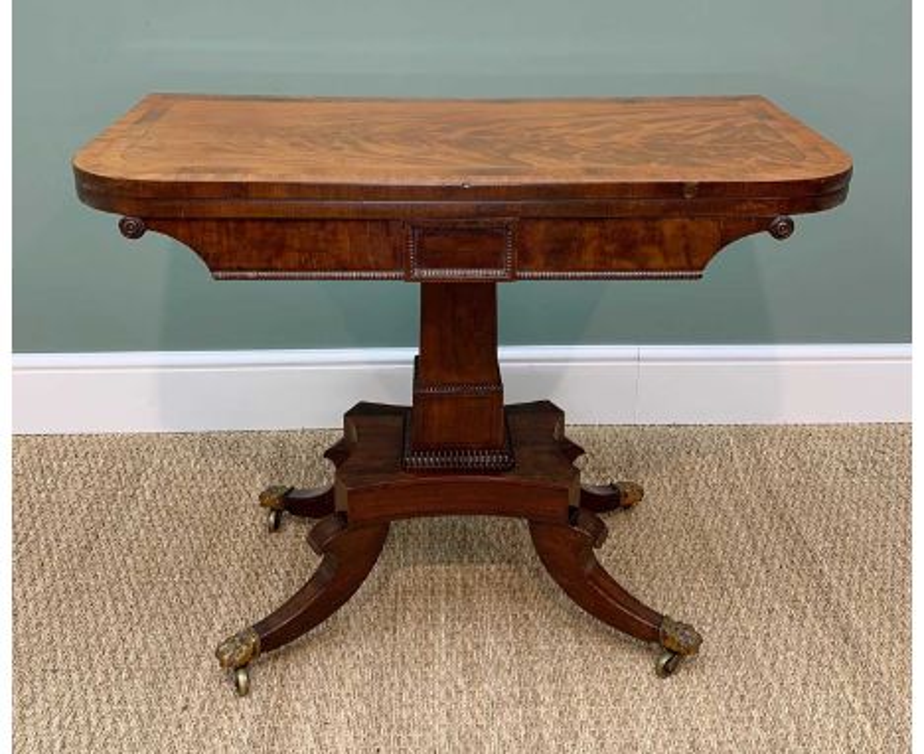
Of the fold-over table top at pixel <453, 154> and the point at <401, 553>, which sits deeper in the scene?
point at <401, 553>
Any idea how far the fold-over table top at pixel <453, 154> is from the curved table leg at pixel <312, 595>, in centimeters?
59
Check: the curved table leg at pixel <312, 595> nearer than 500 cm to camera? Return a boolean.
True
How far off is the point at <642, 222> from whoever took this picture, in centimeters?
182
